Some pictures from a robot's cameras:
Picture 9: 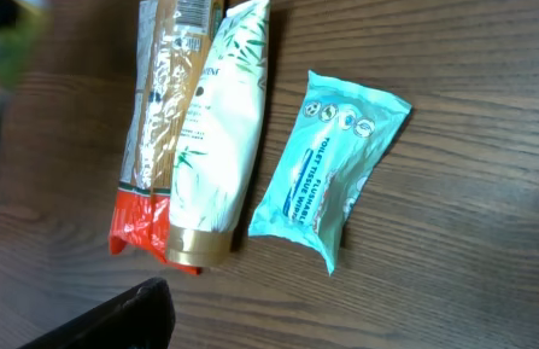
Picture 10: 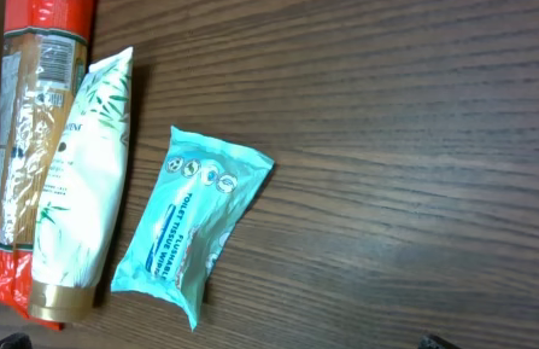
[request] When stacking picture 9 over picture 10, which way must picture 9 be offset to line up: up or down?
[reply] down
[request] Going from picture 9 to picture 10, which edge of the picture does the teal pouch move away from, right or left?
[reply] right
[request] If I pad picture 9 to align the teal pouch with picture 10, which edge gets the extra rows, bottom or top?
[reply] top
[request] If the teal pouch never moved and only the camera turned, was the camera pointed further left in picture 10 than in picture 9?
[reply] no
